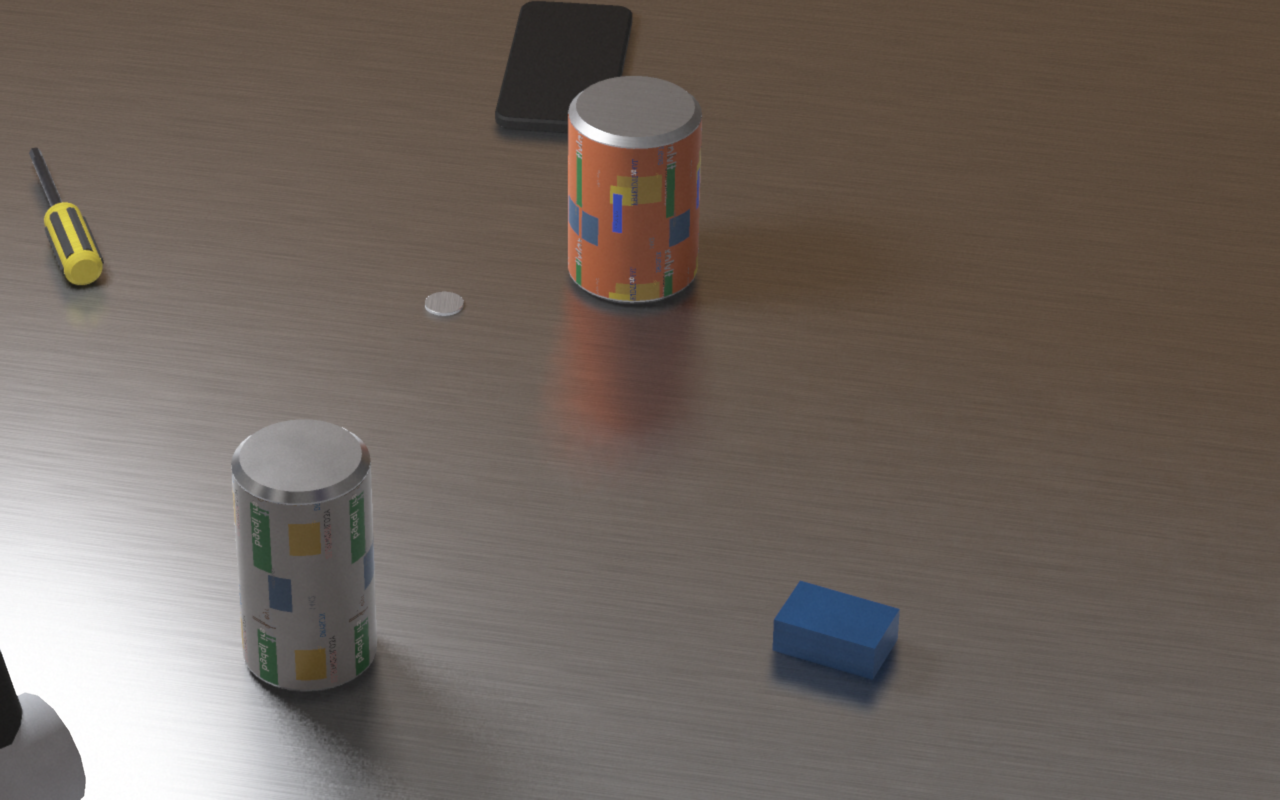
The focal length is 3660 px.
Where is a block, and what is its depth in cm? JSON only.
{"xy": [836, 629], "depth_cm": 179.7}
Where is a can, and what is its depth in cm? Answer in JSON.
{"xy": [634, 189], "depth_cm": 201.4}
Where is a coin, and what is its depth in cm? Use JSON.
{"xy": [444, 303], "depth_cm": 205.7}
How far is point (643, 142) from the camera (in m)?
1.999
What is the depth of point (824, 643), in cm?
179.7
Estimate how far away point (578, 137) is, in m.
2.014
